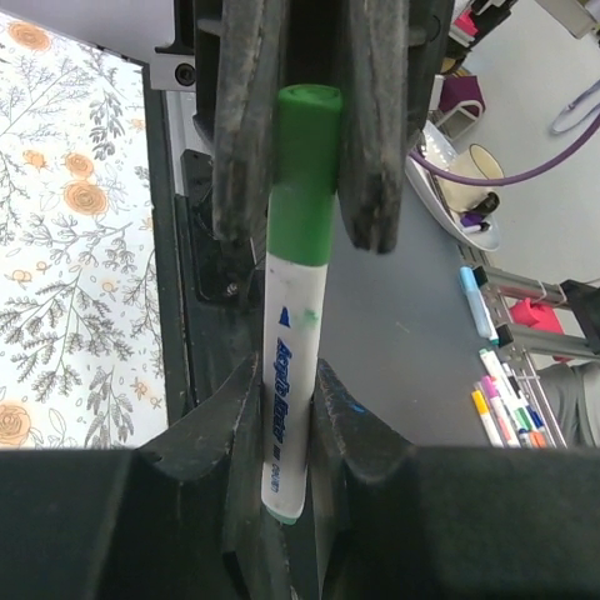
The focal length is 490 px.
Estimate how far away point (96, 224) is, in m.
0.450
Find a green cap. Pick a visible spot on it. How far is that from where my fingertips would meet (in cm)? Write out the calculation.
Where the fingertips would meet: at (285, 364), depth ≈ 14.9 cm
Green cap: at (309, 109), depth ≈ 7.5 cm
Forward = object depth - fingertip depth = 7.5 - 14.9 = -7.4 cm
Right of the fingertips ≈ 0.4 cm
Down from the fingertips ≈ -4.8 cm
Distance = sqrt(forward^2 + right^2 + down^2) = sqrt((-7.4)^2 + 0.4^2 + (-4.8)^2) = 8.8 cm
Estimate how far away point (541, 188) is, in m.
2.310
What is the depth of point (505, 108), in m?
2.507
